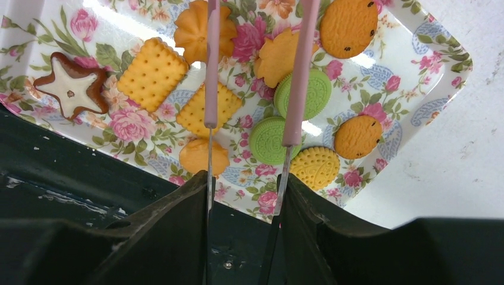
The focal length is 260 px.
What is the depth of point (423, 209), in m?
0.291
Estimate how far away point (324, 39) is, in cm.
18.3
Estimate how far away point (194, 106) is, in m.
0.196
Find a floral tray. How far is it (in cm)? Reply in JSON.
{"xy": [397, 83], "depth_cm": 21.0}
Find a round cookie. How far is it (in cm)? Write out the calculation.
Location: (358, 136)
Opposite edges: (342, 156), (373, 117)
Size in pixels = √((373 - 342)² + (156 - 117)²) = 50 px
Actual size ≈ 4.3 cm
Distance = focal length · actual size / size in pixels = 260 · 4.3 / 50 = 22.4 cm
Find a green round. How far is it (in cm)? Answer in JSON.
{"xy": [267, 136], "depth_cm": 21.3}
